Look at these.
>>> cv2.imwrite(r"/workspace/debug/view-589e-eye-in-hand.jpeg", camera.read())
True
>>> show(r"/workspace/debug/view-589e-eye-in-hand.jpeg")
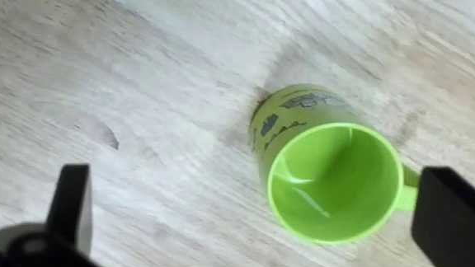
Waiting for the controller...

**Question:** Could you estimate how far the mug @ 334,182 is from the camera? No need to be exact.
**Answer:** 48 cm

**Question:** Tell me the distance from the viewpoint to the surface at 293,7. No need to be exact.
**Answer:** 46 cm

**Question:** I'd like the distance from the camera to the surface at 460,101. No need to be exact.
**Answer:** 50 cm

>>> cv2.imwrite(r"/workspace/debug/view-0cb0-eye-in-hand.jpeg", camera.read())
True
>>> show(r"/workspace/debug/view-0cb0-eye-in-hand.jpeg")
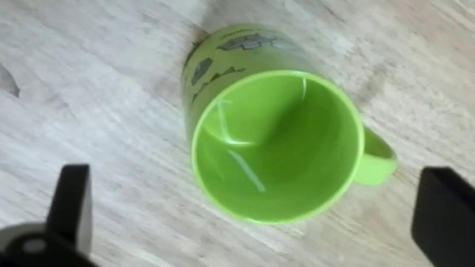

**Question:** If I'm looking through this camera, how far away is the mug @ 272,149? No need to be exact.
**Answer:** 39 cm

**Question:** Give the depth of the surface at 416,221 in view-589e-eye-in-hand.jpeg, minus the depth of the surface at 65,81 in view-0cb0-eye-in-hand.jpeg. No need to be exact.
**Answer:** -20 cm

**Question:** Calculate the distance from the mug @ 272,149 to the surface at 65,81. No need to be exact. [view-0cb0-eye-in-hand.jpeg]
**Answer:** 14 cm

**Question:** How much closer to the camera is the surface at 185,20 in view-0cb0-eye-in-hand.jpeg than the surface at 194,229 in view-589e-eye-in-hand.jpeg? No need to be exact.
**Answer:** 14 cm

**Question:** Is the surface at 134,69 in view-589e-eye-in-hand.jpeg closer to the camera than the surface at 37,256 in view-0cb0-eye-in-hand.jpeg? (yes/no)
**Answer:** no

